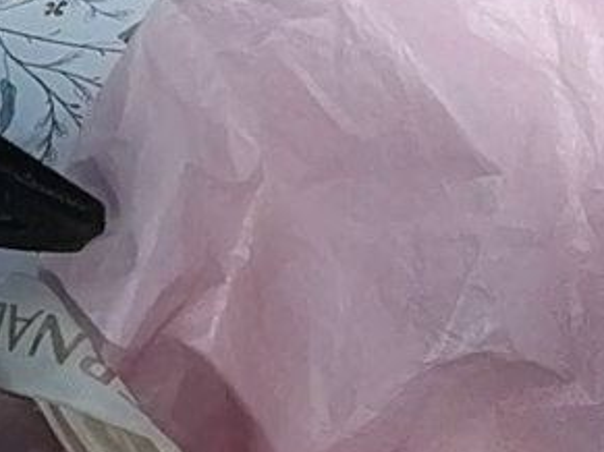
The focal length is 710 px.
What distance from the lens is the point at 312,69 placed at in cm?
13.7

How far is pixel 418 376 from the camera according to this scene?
0.125 meters

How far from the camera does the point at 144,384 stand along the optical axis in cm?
13.9

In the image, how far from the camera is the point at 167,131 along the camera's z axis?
14.3 cm

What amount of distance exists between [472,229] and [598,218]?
0.023 meters

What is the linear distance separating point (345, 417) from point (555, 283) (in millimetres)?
46

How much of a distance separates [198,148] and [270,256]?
2.7cm

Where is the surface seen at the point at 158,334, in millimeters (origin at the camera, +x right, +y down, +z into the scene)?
(-29, 22, 141)

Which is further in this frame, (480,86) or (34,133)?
(34,133)

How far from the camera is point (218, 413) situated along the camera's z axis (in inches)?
5.70

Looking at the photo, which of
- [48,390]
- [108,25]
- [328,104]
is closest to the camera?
[48,390]

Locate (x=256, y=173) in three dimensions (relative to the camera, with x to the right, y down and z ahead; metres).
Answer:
(-0.009, -0.011, 0.146)

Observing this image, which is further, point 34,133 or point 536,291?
point 34,133

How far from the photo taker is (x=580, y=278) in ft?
0.383

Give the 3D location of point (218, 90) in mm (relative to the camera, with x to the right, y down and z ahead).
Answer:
(-17, -28, 144)

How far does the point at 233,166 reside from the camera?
14.5cm

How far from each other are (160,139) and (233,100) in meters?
0.017

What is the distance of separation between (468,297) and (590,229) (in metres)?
0.025

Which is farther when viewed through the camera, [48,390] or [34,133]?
[34,133]

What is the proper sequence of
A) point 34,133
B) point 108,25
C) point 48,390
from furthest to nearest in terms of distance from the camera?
point 108,25 → point 34,133 → point 48,390

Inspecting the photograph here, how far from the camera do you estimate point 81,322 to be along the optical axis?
0.127m

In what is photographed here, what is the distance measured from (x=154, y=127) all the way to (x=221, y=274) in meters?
0.034

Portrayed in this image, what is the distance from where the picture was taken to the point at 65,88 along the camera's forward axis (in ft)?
0.908
